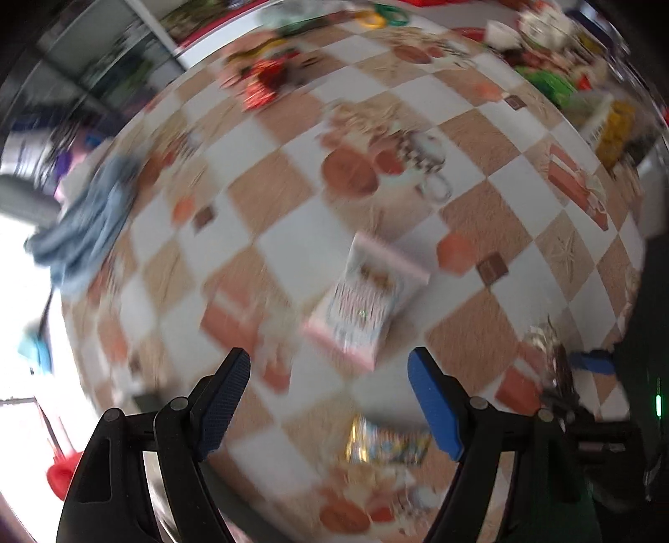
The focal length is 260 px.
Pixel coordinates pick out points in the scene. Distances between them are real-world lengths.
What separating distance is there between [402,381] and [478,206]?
0.18 metres

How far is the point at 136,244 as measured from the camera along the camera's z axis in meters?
0.26

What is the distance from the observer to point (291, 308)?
0.22 metres

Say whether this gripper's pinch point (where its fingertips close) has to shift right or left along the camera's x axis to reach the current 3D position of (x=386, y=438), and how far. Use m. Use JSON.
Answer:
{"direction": "right", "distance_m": 0.046}

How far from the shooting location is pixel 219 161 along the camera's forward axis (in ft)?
0.86

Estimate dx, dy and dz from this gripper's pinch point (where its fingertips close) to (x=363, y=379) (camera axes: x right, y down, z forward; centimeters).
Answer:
(2.6, 4.0, 7.2)

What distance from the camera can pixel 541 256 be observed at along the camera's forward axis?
0.20 m

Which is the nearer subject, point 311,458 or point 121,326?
point 311,458

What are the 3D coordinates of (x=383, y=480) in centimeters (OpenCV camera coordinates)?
(4.5, 17.1, 18.1)

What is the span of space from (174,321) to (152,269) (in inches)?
2.91

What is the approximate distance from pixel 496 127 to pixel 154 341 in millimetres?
470

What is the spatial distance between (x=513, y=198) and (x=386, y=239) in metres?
0.15

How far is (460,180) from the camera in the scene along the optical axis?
218mm

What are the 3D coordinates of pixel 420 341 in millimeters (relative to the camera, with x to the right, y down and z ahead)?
(73, 43, 202)

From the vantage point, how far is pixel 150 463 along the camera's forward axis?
207 mm

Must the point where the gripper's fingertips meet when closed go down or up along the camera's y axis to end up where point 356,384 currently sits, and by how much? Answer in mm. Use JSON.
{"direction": "down", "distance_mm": 44}

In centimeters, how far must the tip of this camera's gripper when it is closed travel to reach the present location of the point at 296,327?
9.2

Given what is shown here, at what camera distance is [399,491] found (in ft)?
0.58

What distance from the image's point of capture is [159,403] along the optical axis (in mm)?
221

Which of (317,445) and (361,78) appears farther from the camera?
(361,78)

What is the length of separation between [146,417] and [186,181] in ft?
0.95

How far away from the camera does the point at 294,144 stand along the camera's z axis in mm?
251

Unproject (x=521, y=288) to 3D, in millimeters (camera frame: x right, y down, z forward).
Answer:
(175, 0, 195)

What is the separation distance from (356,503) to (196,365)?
20.4 cm
